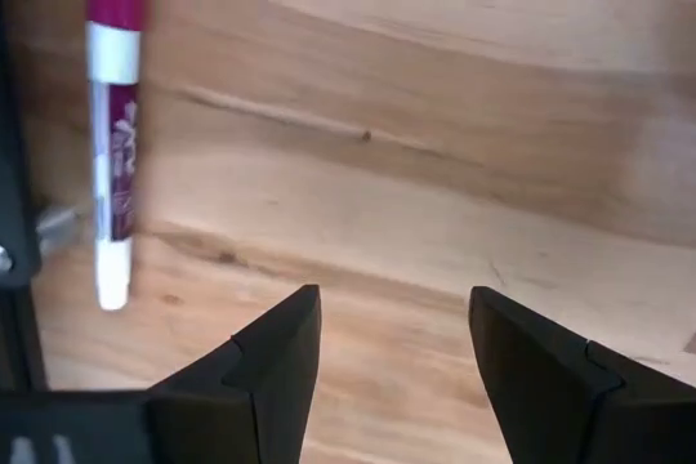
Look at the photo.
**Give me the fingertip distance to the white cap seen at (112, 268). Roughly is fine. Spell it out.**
ten centimetres

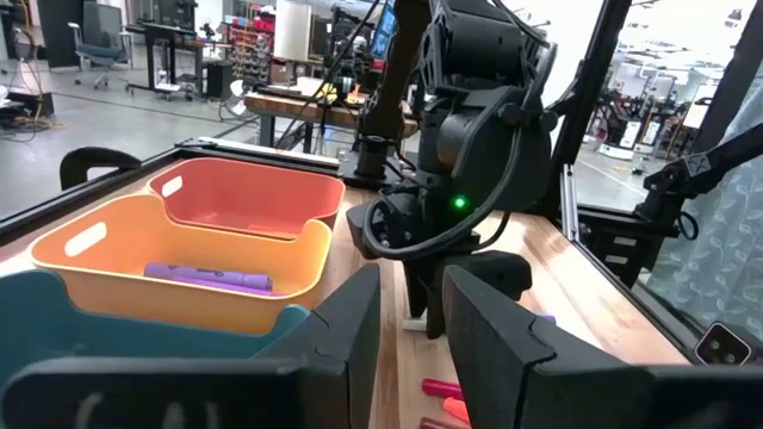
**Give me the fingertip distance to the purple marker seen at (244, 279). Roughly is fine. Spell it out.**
thirty centimetres

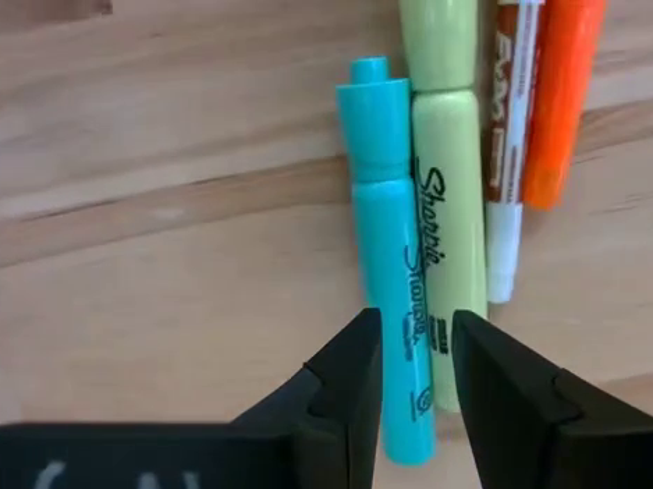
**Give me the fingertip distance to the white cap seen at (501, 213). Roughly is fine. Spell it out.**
four centimetres

